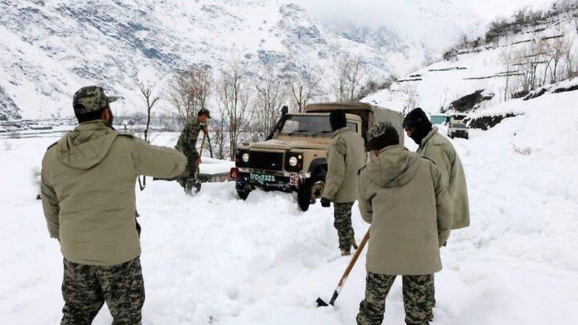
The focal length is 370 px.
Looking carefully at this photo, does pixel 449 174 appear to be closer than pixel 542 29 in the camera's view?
Yes

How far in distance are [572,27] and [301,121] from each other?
7599 centimetres

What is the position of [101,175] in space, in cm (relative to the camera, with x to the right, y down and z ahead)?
(-116, 8, 230)

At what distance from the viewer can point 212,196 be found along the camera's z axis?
8391 mm

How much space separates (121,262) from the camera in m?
2.42

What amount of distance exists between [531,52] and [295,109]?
38973mm

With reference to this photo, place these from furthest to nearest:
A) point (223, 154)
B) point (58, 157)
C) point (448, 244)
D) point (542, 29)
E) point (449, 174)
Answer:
point (542, 29), point (223, 154), point (448, 244), point (449, 174), point (58, 157)

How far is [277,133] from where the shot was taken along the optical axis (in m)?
9.05

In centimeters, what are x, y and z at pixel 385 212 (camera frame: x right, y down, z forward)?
(68, 36, 263)

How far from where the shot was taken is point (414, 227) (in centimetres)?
259

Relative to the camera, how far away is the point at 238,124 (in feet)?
102

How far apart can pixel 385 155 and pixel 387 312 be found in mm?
1836

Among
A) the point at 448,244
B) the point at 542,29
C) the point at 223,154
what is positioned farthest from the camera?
the point at 542,29

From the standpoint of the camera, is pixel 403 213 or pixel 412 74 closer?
pixel 403 213

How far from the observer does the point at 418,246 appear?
2.60 m

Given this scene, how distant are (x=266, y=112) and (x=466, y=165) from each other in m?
26.9

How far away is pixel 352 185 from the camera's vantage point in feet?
16.4

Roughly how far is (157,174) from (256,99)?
114 ft

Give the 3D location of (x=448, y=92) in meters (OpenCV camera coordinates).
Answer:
(26.17, -11.56, 61.03)

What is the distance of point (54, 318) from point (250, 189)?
498 centimetres

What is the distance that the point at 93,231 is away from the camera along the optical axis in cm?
235

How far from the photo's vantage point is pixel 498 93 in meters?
51.6
